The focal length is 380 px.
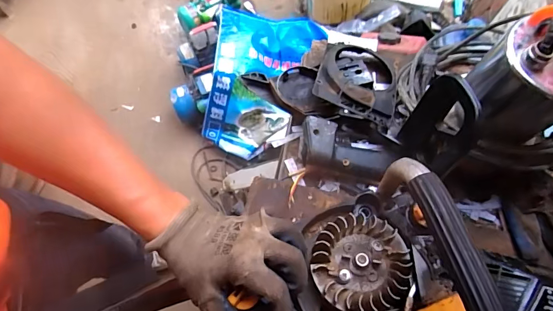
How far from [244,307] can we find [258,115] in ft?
3.414

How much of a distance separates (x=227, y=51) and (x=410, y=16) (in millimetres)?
702

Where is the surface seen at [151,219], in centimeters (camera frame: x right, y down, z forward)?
(-11.5, 5.9, 34.8)

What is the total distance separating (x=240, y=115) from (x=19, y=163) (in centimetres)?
104.2

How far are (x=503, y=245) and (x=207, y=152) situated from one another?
43.43 inches

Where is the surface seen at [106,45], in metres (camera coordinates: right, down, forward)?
(-0.746, -0.486, 1.657)

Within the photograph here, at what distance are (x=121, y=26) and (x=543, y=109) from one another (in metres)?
1.693

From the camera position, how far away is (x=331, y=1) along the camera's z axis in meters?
1.366

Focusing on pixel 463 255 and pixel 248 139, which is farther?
pixel 248 139

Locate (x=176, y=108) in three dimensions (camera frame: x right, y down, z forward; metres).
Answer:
(-0.363, -0.171, 1.372)

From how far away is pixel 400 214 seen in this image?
0.392m

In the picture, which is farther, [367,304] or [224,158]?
[224,158]

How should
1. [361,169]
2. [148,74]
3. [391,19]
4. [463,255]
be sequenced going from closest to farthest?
[463,255], [361,169], [391,19], [148,74]

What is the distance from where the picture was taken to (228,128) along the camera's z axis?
1.369 meters

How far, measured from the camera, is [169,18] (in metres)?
1.669

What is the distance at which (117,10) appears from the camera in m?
1.708

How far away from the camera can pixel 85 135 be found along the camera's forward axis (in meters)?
0.332

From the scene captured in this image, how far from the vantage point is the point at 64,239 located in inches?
22.48

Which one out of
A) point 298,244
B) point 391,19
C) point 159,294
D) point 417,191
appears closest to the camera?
point 417,191

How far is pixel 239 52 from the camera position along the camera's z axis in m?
1.275

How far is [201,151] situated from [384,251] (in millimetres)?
1149

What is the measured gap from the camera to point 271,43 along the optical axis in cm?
136.5

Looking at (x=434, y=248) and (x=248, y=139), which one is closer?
(x=434, y=248)
